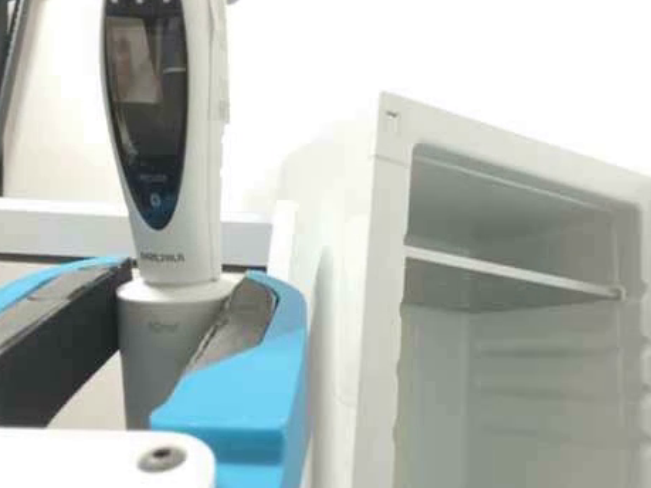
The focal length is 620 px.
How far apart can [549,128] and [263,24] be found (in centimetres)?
70.1

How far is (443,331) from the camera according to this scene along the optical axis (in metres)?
0.763

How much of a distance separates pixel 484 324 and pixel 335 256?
1.083 feet

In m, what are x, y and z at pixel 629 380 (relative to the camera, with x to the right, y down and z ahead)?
(0.289, 0.131, 0.580)

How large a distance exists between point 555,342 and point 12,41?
4.254 feet

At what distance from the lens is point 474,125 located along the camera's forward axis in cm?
52.7

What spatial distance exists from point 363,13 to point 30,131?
83.8 cm

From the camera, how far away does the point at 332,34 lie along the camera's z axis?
1.055 m

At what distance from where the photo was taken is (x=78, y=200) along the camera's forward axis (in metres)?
1.398

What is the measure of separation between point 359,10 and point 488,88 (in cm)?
31.7

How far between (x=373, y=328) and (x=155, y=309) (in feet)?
1.105

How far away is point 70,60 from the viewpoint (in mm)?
1450

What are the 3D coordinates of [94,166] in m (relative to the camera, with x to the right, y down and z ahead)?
(-0.511, -0.173, 1.412)

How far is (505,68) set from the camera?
0.783 meters

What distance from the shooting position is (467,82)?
83.0 cm

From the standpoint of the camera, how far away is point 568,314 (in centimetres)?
65.7

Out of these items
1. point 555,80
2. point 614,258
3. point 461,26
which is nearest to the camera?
point 614,258

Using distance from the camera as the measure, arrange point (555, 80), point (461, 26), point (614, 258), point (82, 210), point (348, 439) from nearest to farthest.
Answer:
point (348, 439), point (82, 210), point (614, 258), point (555, 80), point (461, 26)

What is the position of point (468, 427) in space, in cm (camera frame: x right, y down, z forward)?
(17.4, 22.3, 74.7)

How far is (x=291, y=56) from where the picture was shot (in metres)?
1.157

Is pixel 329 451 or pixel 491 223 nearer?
pixel 329 451

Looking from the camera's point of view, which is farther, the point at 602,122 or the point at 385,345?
the point at 602,122

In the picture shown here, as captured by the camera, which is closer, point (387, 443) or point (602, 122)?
point (387, 443)
